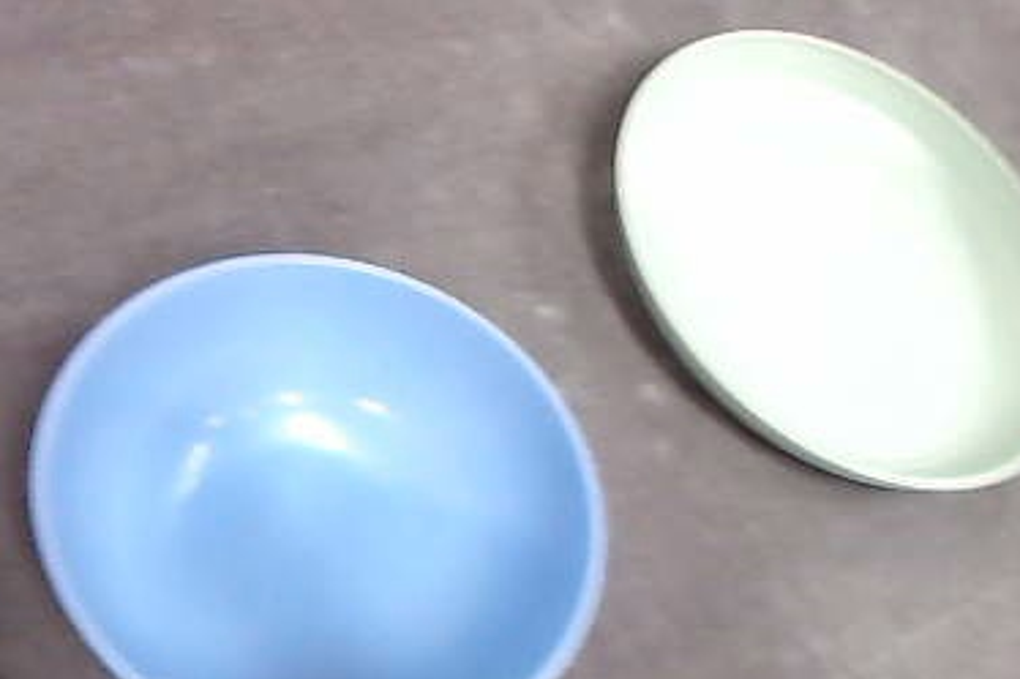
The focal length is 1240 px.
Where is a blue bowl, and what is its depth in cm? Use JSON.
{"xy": [320, 527], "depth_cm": 34.8}
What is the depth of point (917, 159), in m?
0.519
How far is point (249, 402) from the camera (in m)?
0.341
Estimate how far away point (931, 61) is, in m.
0.573
